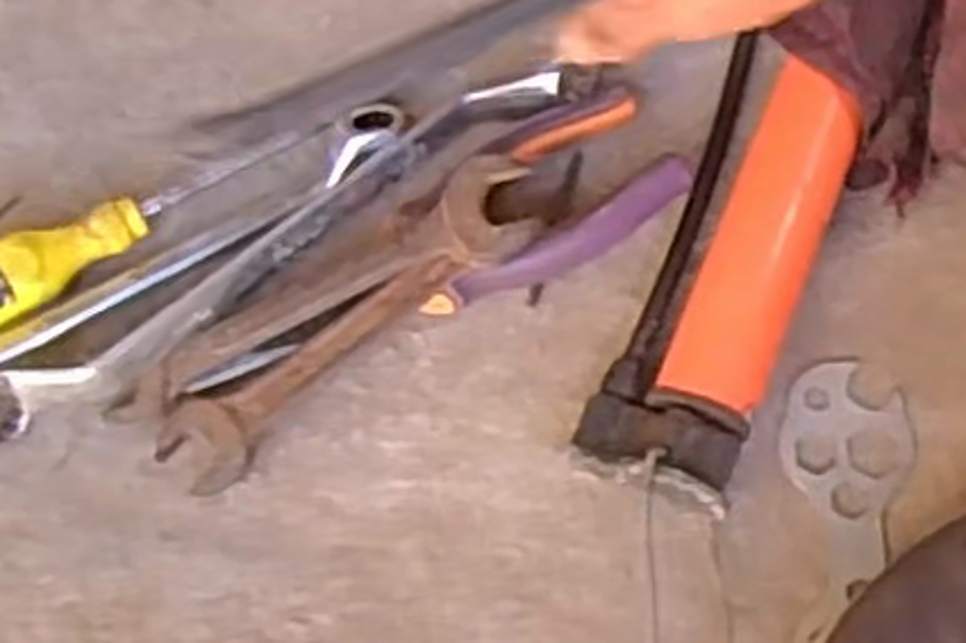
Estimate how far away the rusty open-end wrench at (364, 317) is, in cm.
48.9
